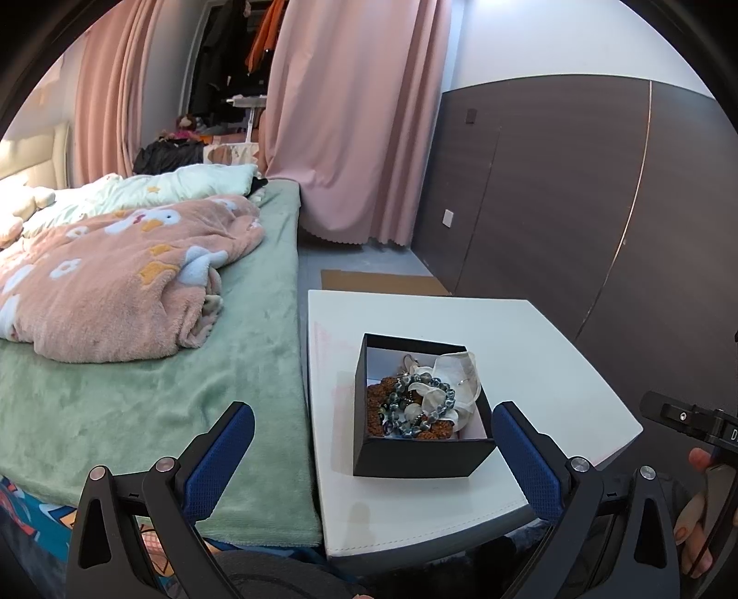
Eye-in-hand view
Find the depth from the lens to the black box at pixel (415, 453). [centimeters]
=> Roughly 17.9 cm from the viewpoint.
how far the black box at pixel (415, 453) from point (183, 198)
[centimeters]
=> ~87.3 cm
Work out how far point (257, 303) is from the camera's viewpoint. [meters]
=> Close to 0.377 m.
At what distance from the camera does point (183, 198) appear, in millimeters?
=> It's about 645 mm away.
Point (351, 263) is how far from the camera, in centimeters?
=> Estimated at 161.6 cm.
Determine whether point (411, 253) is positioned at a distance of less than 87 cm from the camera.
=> no
